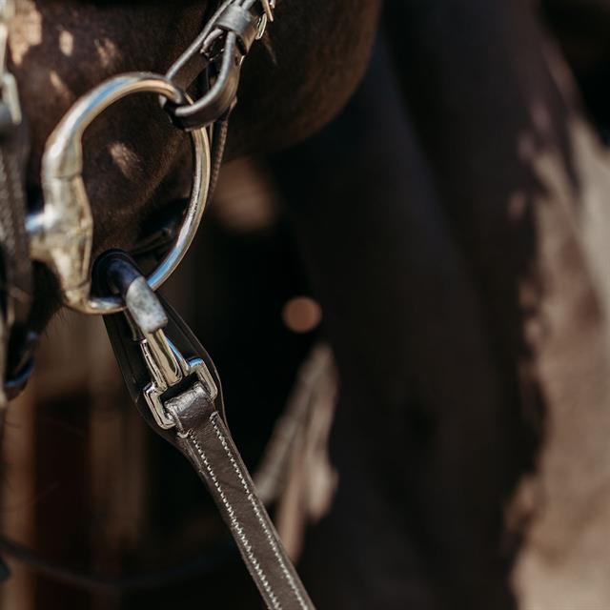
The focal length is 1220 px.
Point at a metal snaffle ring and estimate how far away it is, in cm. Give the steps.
Location: (74, 204)
Opposite edges: (65, 303), (145, 72)
Apparent size = sqrt((145 - 65)^2 + (303 - 72)^2) = 244 px
Real size ≈ 7.7 cm
Depth = focal length * real size / apparent size = 1220 * 7.7 / 244 = 38.5 cm
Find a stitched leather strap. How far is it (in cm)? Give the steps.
Location: (213, 458)
Opposite edges: (124, 315), (295, 607)
Apparent size = sqrt((295 - 124)^2 + (607 - 315)^2) = 338 px
Real size ≈ 12.2 cm
Depth = focal length * real size / apparent size = 1220 * 12.2 / 338 = 44.0 cm
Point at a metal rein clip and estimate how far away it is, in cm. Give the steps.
Location: (154, 340)
Opposite edges: (112, 253), (173, 426)
Apparent size = sqrt((173 - 112)^2 + (426 - 253)^2) = 183 px
Real size ≈ 6.3 cm
Depth = focal length * real size / apparent size = 1220 * 6.3 / 183 = 42.0 cm
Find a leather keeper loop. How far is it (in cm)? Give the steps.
Location: (239, 26)
Opposite edges: (227, 7), (252, 44)
Apparent size = sqrt((252 - 227)^2 + (44 - 7)^2) = 45 px
Real size ≈ 1.6 cm
Depth = focal length * real size / apparent size = 1220 * 1.6 / 45 = 43.4 cm
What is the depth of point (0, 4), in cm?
37.5
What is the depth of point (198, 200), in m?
0.43
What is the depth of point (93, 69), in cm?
39.6
